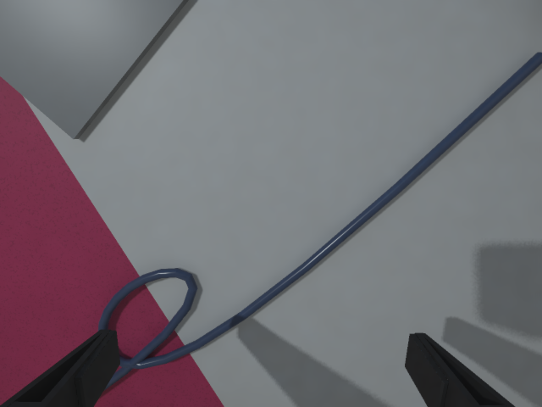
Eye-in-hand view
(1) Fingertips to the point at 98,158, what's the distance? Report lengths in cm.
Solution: 10.0 centimetres
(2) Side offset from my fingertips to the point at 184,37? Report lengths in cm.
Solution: 3.0 centimetres to the left
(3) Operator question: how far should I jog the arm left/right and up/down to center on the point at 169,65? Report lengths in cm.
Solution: 3.6 centimetres to the left; 8.8 centimetres up
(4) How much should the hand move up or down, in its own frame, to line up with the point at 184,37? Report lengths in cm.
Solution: 9.8 centimetres up
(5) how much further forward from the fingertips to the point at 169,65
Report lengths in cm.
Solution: 4.9 centimetres
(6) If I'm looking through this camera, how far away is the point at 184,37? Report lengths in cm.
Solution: 11.6 centimetres
